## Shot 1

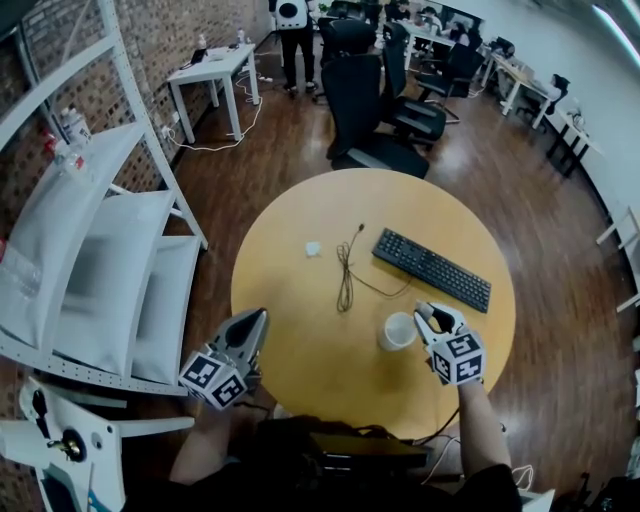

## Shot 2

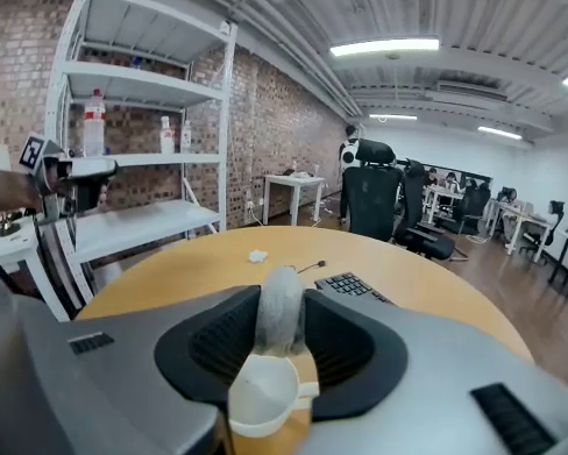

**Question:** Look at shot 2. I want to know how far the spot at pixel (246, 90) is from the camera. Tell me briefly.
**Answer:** Roughly 5.4 feet.

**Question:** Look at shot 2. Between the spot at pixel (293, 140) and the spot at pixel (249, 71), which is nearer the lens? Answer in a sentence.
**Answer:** The spot at pixel (249, 71) is nearer.

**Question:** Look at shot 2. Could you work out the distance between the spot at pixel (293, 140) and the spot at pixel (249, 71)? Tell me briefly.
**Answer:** Somewhere around 4.3 feet.

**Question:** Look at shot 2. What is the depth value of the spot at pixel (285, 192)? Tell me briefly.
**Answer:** 9.5 feet or so.

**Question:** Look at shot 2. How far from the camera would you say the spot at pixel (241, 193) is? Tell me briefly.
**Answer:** About 7.2 feet.

